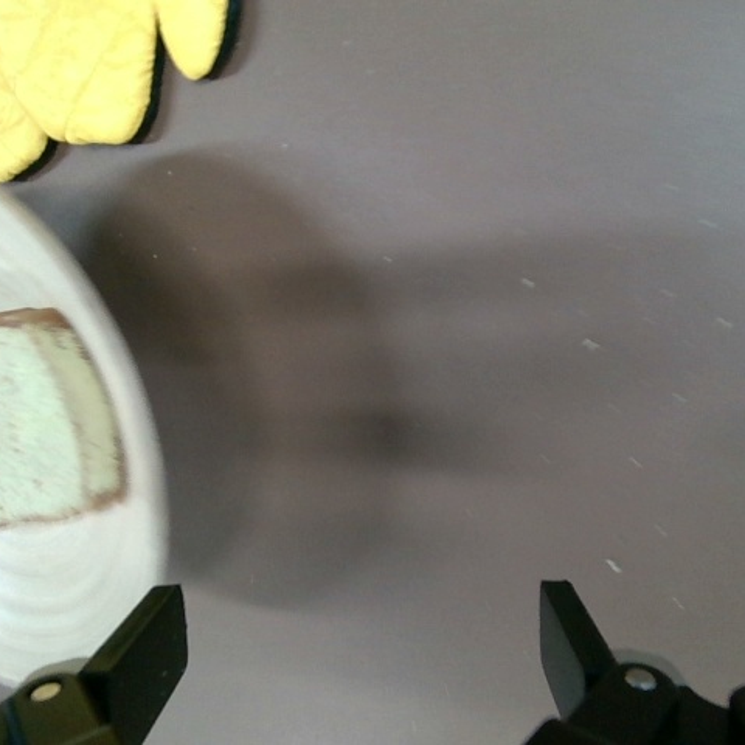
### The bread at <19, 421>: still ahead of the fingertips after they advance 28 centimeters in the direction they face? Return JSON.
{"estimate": false}

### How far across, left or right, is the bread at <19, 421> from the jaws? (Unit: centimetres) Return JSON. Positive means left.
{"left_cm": 18.9}

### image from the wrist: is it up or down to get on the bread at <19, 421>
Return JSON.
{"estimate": "up"}

